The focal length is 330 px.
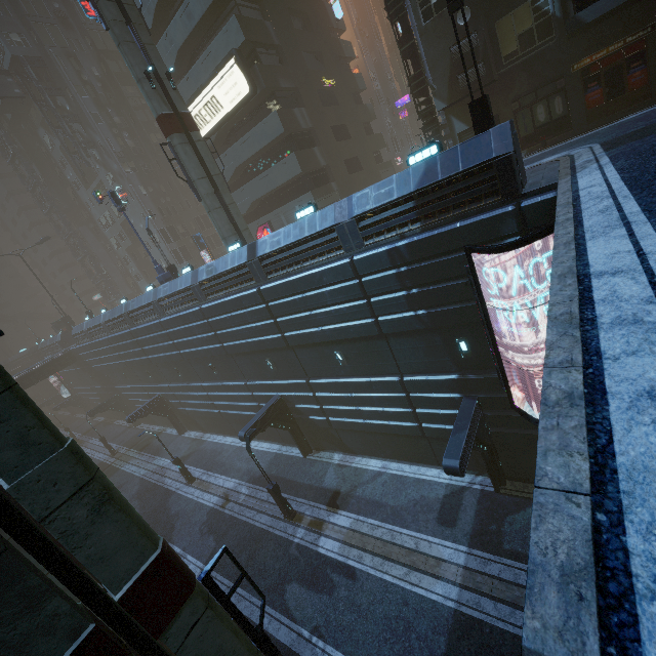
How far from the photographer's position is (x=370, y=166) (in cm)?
3384

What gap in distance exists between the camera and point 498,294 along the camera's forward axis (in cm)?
1104

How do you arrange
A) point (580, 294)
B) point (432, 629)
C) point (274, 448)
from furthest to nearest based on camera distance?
point (274, 448) → point (432, 629) → point (580, 294)

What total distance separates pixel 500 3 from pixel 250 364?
2359cm

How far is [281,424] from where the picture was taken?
21.1m

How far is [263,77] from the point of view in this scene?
76.6ft

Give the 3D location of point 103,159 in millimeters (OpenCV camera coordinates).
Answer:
(-28488, -21350, 41531)

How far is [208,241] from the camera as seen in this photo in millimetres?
49500

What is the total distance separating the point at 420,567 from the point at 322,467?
8636mm

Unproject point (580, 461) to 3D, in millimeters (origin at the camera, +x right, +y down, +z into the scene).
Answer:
(1575, 834, 2045)

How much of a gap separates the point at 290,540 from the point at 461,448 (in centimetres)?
1107

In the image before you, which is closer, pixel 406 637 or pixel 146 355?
pixel 406 637

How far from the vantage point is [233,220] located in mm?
20781

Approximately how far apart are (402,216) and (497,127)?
3.68 meters

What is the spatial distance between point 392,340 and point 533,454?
7544mm

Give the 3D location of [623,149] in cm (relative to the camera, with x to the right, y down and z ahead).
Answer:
(828, -501, 918)

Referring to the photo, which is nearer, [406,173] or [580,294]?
[580,294]

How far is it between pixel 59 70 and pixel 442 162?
163 ft

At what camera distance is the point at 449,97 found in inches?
707

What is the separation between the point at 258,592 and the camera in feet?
24.3

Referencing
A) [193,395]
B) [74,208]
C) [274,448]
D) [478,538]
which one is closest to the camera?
[478,538]

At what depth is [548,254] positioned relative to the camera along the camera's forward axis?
9.67 meters

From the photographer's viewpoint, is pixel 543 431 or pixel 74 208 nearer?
pixel 543 431
